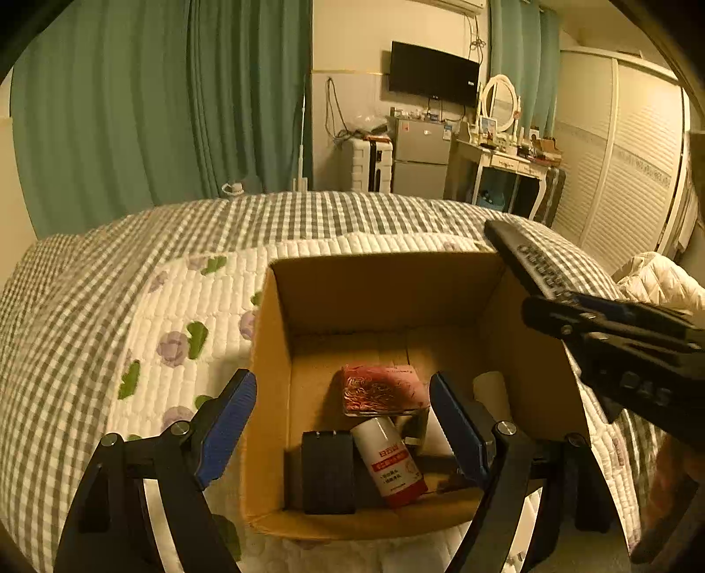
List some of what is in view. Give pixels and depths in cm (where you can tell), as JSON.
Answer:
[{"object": "cardboard box", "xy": [282, 352]}, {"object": "bottle", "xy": [390, 459], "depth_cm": 17.5}]

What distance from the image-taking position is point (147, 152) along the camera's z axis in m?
1.009

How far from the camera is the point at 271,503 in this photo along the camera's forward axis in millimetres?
133

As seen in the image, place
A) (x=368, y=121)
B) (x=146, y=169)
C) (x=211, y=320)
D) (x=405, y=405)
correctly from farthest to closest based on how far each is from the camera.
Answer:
(x=368, y=121) > (x=146, y=169) > (x=211, y=320) > (x=405, y=405)

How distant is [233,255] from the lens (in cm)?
36.4

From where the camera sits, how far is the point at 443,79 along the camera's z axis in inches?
55.56

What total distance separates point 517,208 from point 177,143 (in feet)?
9.217

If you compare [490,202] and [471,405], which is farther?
[490,202]

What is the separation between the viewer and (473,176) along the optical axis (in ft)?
5.642

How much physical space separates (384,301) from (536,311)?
142 mm

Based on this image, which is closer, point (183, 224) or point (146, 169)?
point (183, 224)

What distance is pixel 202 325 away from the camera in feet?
0.908

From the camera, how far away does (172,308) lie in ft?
0.944

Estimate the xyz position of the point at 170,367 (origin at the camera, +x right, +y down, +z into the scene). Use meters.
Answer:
(-0.177, 0.068, 0.235)

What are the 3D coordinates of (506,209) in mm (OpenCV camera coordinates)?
(1549, -865, 2104)

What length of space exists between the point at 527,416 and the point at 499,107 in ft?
7.979

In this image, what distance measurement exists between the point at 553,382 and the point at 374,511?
6.48 inches

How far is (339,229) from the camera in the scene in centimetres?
40.9
